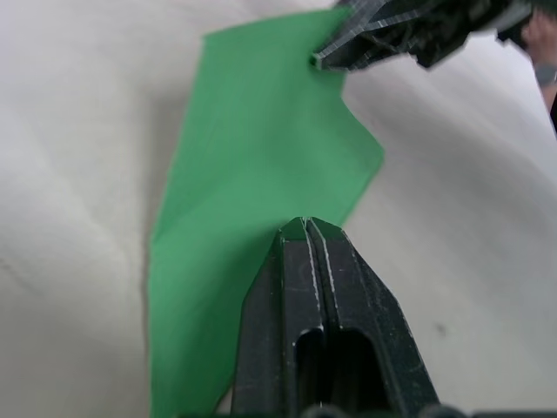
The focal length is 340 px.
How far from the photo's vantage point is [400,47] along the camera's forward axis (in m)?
0.13

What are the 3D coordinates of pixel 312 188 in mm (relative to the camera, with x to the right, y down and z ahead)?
(12, -6, 118)

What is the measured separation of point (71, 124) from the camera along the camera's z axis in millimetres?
91

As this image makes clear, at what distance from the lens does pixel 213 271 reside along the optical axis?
83mm

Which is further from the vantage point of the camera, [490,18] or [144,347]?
[490,18]

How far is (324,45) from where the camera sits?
12.0 centimetres

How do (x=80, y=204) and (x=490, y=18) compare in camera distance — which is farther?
(x=490, y=18)

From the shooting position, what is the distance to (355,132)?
0.14m

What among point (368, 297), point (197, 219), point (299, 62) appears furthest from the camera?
point (299, 62)

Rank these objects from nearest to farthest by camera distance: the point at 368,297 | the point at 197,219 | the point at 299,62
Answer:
1. the point at 368,297
2. the point at 197,219
3. the point at 299,62

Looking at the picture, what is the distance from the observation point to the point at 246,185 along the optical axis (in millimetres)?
100

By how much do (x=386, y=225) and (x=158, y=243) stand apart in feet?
0.26

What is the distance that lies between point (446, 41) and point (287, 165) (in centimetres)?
9.4

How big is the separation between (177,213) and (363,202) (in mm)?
67

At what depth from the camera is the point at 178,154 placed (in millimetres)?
97

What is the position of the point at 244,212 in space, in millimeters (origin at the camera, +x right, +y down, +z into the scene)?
(-9, 1, 97)

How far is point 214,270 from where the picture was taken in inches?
3.29

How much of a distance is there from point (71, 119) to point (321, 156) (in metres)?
0.08

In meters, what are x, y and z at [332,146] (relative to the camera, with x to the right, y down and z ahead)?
(0.021, -0.023, 0.131)

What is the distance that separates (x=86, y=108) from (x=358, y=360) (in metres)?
0.09

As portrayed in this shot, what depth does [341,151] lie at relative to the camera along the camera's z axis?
133mm

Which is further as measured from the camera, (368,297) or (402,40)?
(402,40)
